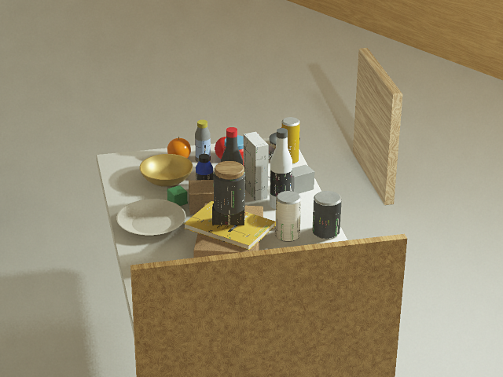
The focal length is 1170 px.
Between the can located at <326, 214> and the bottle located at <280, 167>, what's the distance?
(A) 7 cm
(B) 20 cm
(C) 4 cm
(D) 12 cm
B
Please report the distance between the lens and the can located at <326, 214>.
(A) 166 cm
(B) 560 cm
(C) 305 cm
C
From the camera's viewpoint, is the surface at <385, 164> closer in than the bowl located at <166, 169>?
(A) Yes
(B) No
B
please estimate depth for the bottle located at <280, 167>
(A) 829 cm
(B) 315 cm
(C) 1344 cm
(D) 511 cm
B
